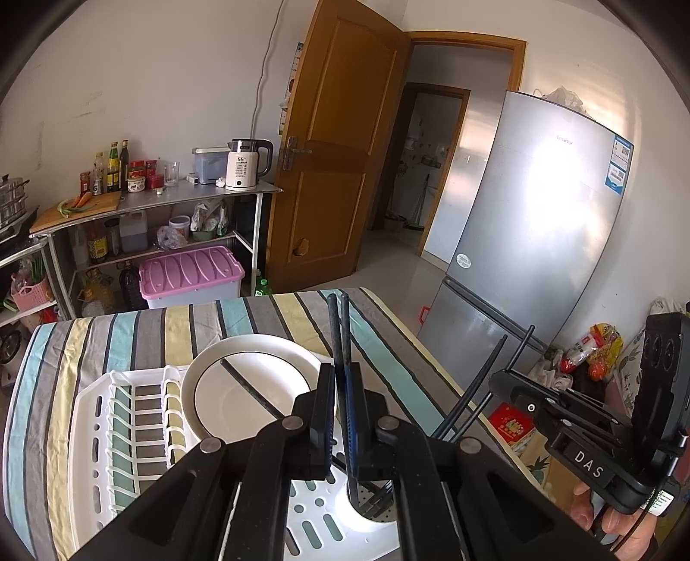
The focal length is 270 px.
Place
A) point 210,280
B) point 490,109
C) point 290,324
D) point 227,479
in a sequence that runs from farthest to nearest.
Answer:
point 490,109
point 210,280
point 290,324
point 227,479

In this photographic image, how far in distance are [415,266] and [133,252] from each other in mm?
2461

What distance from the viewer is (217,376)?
24.6 cm

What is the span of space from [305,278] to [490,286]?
127.7 cm

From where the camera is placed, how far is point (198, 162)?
1084 millimetres

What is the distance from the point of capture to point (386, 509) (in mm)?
173

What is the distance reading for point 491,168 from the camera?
0.707m

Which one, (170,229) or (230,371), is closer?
(230,371)

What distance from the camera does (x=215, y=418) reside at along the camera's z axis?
0.696 feet

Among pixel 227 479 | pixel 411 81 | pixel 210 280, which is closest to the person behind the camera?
pixel 227 479

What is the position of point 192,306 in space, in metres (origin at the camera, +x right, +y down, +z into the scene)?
(-0.266, 0.009, 0.419)

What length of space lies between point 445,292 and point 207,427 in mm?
940

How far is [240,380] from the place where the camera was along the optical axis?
0.849ft

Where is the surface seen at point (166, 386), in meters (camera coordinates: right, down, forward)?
(-0.221, 0.107, 0.268)

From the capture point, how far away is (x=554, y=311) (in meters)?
0.654

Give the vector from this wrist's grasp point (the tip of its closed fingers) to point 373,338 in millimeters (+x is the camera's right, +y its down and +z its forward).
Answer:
(55, 31, 326)

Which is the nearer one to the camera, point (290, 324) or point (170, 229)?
point (290, 324)

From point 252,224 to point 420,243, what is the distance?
2.162 meters

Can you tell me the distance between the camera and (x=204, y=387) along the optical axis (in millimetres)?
229

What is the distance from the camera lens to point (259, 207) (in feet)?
3.894

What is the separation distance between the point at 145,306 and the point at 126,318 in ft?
3.867

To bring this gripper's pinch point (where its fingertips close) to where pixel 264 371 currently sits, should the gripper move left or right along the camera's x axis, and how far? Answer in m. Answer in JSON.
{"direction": "left", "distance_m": 0.084}

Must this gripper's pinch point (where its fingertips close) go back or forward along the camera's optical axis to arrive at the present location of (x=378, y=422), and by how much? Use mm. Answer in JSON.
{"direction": "back", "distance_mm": 48}

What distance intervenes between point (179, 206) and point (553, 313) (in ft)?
6.014

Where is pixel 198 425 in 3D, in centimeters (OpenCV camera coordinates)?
(-12.7, 11.0, 19.0)

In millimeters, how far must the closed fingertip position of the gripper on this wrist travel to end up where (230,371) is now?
177

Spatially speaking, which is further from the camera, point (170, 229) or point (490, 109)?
point (490, 109)
